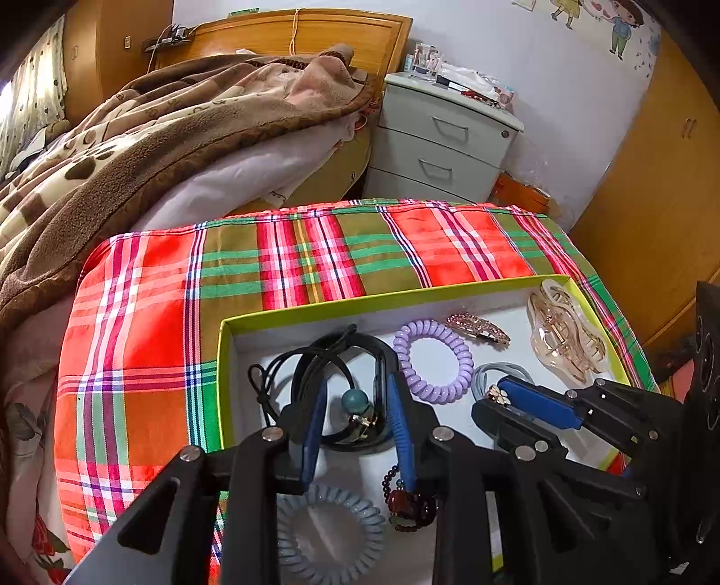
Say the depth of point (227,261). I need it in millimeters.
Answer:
about 176 millimetres
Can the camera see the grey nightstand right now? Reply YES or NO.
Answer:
YES
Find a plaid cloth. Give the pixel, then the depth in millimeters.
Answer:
(306,257), 193 millimetres
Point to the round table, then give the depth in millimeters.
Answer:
I can't answer that: there isn't a round table in the photo.
